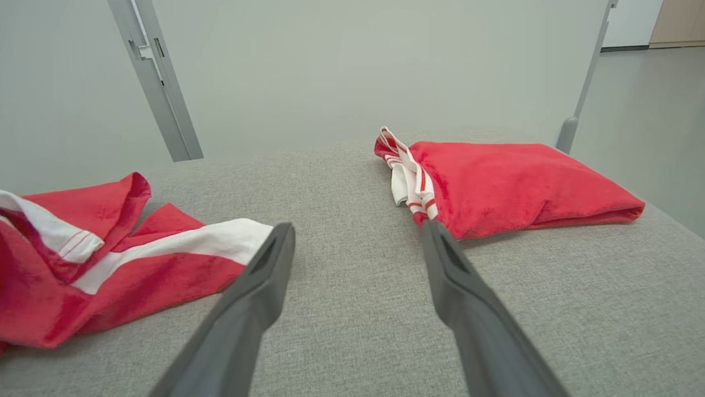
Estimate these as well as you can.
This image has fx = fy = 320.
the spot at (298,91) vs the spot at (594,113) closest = The spot at (298,91).
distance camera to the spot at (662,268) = 0.238 m.
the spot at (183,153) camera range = 0.739 m.
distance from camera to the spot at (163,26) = 0.602 m.
